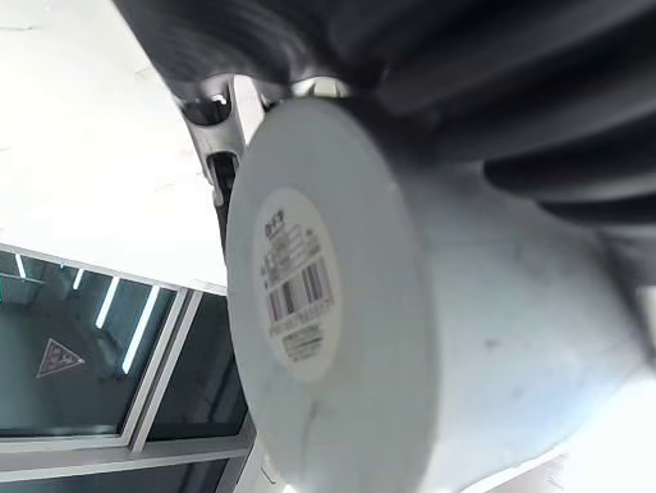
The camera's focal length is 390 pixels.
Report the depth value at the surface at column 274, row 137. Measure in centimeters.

Close to 8.6 cm.

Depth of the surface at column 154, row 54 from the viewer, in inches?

About 3.4 in from the camera.

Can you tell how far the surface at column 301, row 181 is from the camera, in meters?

The camera is 0.081 m from the surface at column 301, row 181.

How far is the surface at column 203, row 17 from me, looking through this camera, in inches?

2.8 in from the camera.

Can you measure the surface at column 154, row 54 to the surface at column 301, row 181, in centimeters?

My estimate is 4.2 cm.

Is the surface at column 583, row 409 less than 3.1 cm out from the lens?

No

